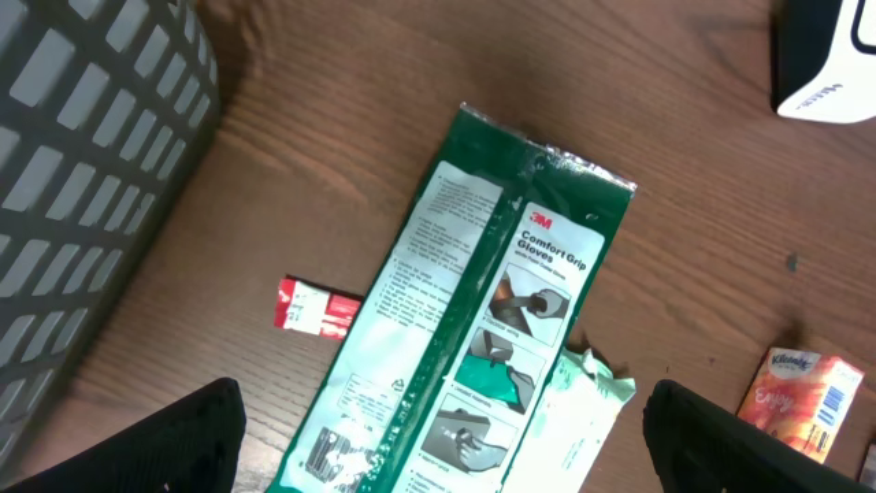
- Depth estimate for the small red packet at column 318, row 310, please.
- 30.4 centimetres
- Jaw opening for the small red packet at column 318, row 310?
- 3.1 centimetres
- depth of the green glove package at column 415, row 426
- 28.3 centimetres
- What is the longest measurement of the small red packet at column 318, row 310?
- 5.2 centimetres
